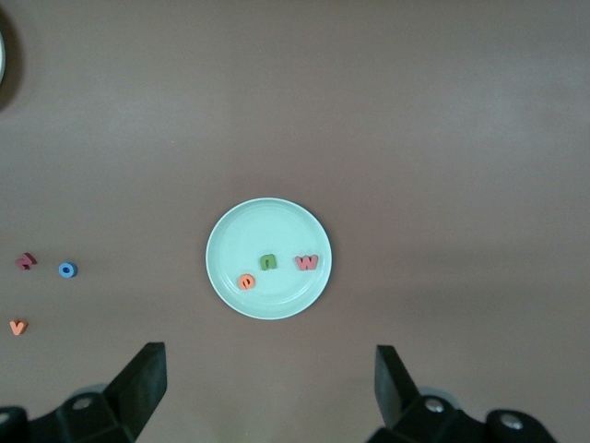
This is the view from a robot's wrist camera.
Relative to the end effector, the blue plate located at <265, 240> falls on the left.
